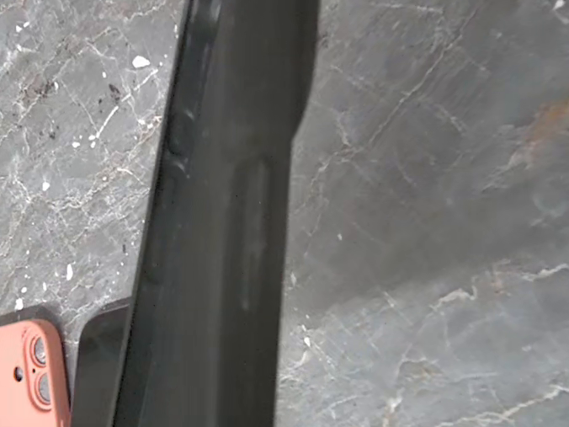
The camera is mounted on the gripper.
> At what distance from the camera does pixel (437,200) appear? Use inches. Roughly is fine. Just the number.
9
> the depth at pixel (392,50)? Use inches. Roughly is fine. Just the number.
9
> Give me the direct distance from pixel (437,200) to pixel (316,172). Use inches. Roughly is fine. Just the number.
2
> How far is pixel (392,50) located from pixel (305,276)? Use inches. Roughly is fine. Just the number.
4
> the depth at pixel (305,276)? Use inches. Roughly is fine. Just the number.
9
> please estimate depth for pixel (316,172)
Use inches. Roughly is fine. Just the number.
9
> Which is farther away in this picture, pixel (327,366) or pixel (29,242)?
pixel (29,242)
